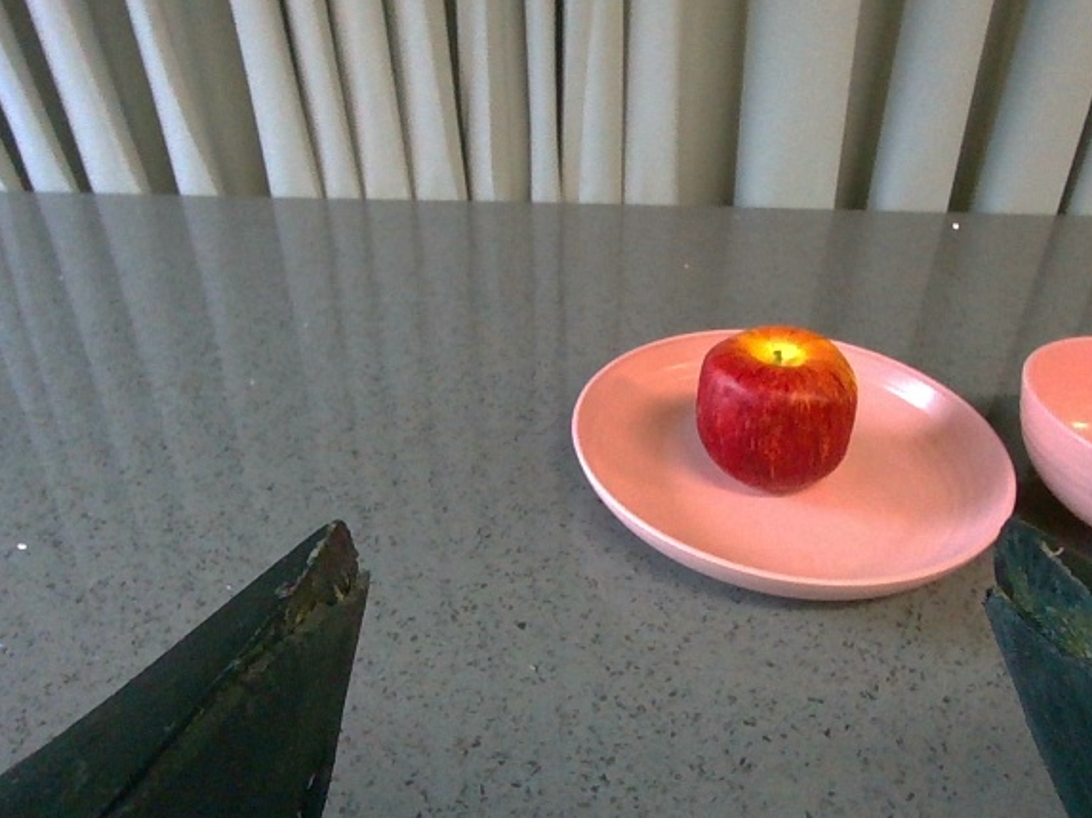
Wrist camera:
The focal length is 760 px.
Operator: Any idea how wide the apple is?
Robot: Approximately 6.5cm.
